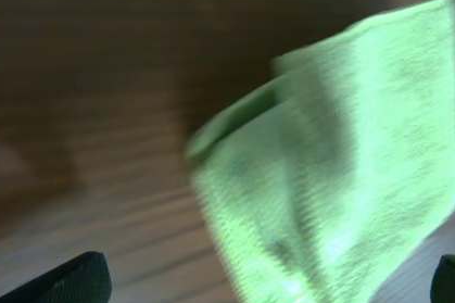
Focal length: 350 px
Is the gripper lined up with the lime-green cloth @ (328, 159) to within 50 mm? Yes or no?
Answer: Yes.
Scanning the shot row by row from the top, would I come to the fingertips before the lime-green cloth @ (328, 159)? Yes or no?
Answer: No.
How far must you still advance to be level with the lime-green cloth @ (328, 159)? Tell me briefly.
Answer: About 57 mm, forward only.
